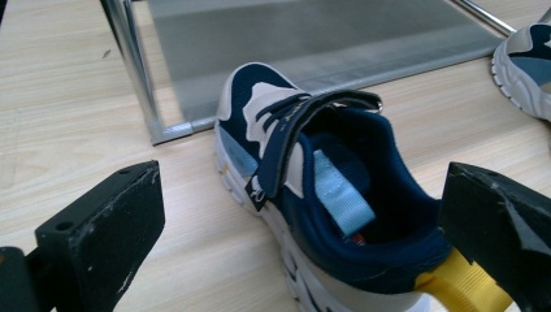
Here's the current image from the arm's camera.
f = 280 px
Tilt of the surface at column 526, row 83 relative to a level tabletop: 70 deg
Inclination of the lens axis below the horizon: 56 deg
